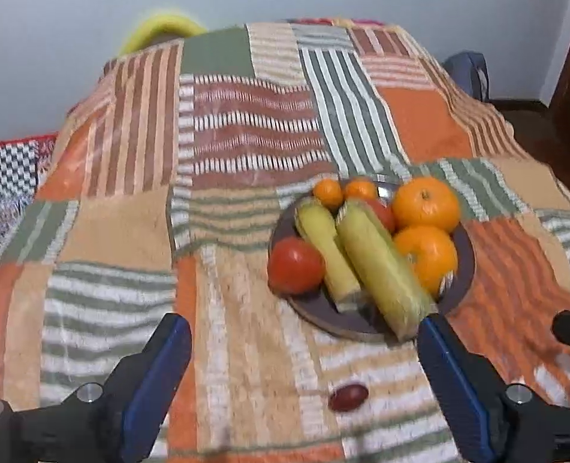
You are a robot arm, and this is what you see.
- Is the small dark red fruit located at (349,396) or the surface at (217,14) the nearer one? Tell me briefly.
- The closer one is the small dark red fruit located at (349,396).
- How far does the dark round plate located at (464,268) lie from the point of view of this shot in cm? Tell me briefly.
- The dark round plate located at (464,268) sits about 30.8 centimeters away.
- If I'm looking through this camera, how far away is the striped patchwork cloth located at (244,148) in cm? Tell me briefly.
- Maybe 44.8 centimeters.
